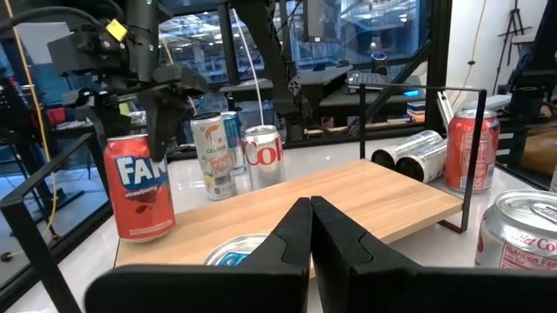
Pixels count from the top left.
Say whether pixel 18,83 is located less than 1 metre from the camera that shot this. No
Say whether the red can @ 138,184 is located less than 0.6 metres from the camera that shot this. Yes
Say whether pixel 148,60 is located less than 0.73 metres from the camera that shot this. Yes
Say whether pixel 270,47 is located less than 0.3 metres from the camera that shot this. No
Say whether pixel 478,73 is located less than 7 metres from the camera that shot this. Yes
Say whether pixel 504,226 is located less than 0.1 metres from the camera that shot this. No
